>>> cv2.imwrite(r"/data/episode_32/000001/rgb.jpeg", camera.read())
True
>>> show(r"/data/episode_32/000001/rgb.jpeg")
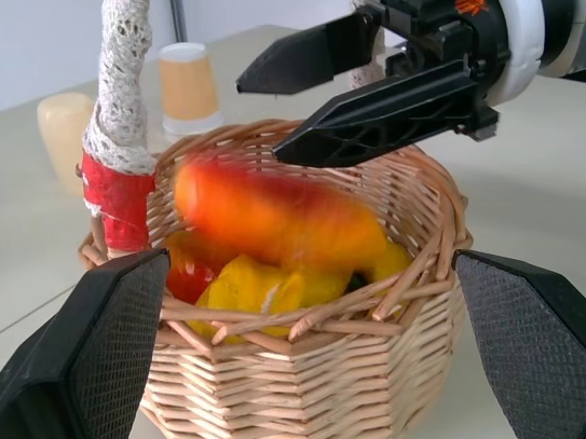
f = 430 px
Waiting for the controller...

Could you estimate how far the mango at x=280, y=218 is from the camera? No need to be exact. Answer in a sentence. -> From the lens, the mango at x=280, y=218 is about 216 millimeters away.
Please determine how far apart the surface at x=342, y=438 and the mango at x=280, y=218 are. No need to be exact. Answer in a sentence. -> The mango at x=280, y=218 lies at a distance from the surface at x=342, y=438 of about 106 millimeters.
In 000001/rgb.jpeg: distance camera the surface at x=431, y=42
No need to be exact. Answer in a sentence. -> Looking through the camera, the surface at x=431, y=42 is about 160 millimeters away.
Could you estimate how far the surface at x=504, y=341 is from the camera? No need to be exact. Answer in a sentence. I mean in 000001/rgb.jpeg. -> In camera coordinates, the surface at x=504, y=341 has a depth of 83 millimeters.
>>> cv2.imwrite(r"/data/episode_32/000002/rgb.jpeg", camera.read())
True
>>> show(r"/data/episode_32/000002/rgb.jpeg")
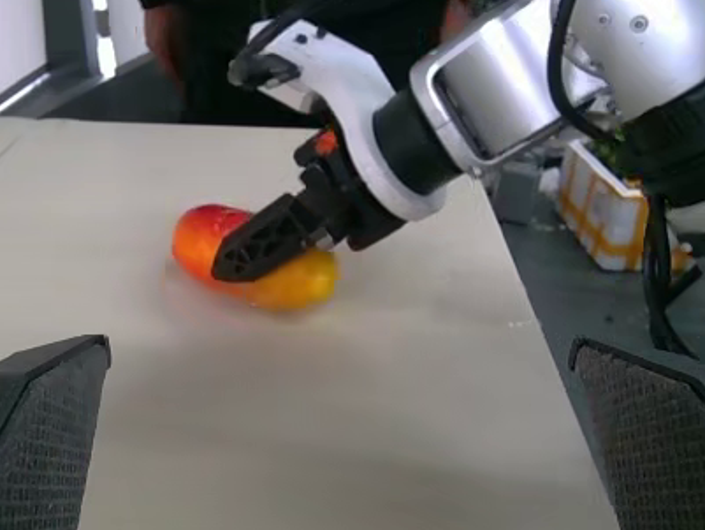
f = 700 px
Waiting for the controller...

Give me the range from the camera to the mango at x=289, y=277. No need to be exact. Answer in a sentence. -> The z-distance from the camera to the mango at x=289, y=277 is 359 millimeters.
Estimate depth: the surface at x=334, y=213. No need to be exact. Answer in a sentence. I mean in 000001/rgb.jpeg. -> The distance between the camera and the surface at x=334, y=213 comes out to 216 millimeters.
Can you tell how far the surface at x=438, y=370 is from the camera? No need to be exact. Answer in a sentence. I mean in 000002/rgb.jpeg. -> The range from the camera to the surface at x=438, y=370 is 339 millimeters.
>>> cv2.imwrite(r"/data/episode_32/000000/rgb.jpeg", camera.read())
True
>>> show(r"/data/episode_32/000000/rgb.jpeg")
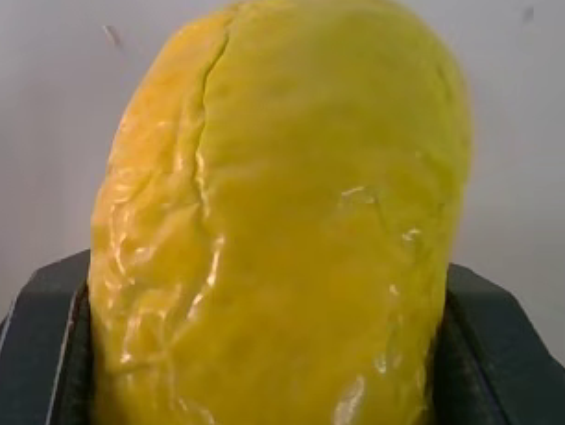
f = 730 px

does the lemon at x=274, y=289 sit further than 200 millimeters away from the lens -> no
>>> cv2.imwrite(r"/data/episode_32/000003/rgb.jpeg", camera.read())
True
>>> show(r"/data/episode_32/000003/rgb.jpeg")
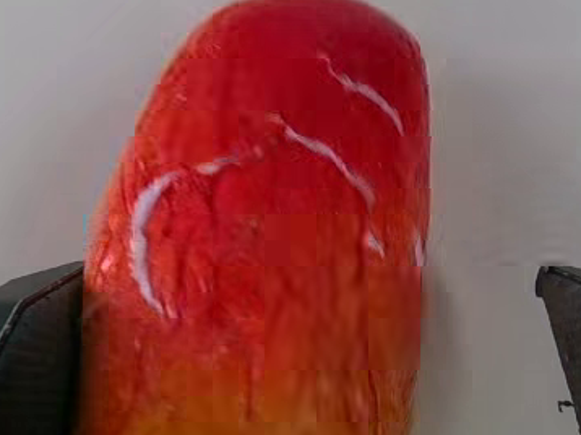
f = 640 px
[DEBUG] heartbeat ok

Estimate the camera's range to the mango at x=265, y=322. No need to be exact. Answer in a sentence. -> Seen from the camera, the mango at x=265, y=322 lies at a depth of 72 millimeters.
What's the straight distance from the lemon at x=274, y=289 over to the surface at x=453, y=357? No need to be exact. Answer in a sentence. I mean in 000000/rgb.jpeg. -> As the crow flies, the lemon at x=274, y=289 to the surface at x=453, y=357 is 19 millimeters.
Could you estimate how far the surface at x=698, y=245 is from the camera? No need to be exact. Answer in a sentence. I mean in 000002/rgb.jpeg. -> From where the picture was taken, the surface at x=698, y=245 is about 289 millimeters away.
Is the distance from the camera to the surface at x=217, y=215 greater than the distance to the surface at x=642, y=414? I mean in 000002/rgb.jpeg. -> yes
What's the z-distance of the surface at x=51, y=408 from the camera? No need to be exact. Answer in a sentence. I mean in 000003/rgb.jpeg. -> Along the camera's viewing axis, the surface at x=51, y=408 is 72 millimeters out.
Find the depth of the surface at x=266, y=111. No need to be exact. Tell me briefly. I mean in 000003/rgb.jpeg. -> The surface at x=266, y=111 sits 84 millimeters from the camera.
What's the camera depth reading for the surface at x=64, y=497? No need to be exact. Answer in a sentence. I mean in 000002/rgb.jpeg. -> The image puts the surface at x=64, y=497 at a depth of 78 millimeters.
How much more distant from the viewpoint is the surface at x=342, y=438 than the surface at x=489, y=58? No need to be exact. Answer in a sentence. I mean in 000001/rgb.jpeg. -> The difference in camera distance, the surface at x=342, y=438 minus the surface at x=489, y=58, is 30 millimeters.
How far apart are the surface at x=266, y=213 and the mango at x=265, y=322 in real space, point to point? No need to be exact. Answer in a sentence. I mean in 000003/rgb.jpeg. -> distance from the surface at x=266, y=213 to the mango at x=265, y=322 is roughly 13 millimeters
